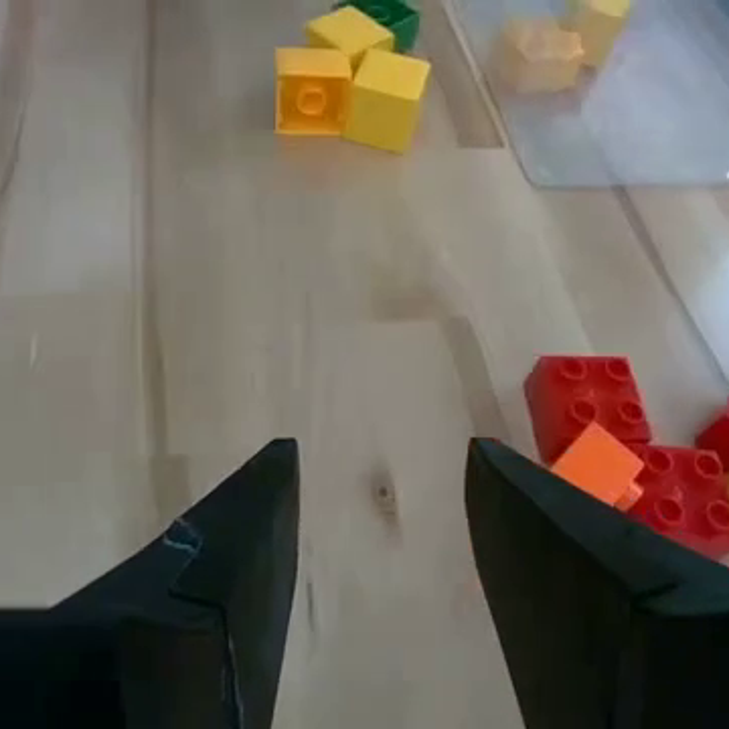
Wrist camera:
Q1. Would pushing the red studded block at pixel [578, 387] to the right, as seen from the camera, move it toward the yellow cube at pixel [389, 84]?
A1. no

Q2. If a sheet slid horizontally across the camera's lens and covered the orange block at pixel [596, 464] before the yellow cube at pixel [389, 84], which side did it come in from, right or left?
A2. right

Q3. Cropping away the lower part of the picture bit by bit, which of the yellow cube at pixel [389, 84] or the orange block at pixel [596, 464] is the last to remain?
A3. the yellow cube

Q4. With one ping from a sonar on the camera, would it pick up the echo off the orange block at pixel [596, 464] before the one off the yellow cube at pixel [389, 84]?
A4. yes

